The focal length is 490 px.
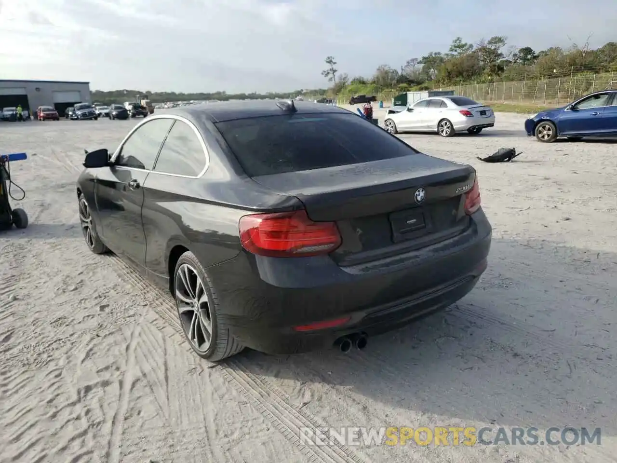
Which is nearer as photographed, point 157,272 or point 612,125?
point 157,272

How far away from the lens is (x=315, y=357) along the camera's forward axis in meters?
3.38

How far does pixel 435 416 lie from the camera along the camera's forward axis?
271cm

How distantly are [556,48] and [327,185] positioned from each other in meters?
51.8

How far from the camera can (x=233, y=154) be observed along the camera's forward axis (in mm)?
3176

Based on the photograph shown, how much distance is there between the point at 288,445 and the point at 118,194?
280 cm

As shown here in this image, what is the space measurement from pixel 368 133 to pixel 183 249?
5.55 feet

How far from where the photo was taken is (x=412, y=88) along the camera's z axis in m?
64.8

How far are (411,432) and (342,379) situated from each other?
62cm

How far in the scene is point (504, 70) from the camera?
5675cm

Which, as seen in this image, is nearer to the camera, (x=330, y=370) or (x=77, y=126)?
(x=330, y=370)

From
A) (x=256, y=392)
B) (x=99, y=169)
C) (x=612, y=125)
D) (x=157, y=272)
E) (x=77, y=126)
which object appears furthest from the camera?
(x=77, y=126)

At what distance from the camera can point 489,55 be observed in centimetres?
6191

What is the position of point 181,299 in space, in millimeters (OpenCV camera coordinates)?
(-900, 485, 3477)

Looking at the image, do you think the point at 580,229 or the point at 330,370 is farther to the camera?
the point at 580,229

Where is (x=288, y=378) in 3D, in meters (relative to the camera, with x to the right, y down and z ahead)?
(-0.13, 0.95, 3.16)

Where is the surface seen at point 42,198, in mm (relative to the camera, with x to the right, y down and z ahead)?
(-5088, -622, 9336)

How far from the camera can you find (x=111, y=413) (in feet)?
9.39

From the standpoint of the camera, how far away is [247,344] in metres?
2.92

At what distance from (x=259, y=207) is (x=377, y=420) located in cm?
134

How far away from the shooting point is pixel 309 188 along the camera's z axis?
2762mm

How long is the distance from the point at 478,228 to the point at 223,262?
1.74 meters

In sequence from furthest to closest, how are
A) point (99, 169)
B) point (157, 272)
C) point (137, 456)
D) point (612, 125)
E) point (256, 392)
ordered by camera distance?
point (612, 125), point (99, 169), point (157, 272), point (256, 392), point (137, 456)
